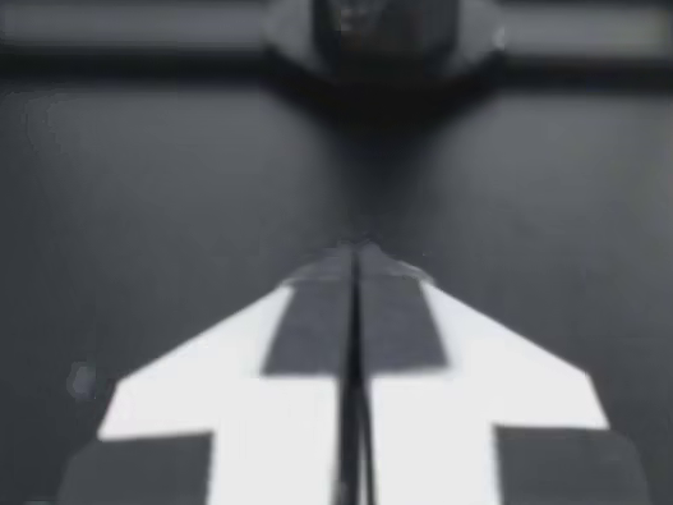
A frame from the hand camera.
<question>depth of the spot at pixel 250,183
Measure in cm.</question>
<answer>57.1 centimeters</answer>
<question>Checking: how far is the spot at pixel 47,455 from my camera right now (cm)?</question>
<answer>41.8 centimeters</answer>
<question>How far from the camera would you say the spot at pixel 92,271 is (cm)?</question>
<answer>51.1 centimeters</answer>
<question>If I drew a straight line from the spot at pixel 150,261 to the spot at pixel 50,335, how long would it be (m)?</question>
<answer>0.076 meters</answer>
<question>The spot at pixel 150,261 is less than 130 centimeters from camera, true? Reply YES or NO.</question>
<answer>YES</answer>
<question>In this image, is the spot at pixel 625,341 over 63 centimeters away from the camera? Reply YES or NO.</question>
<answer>NO</answer>
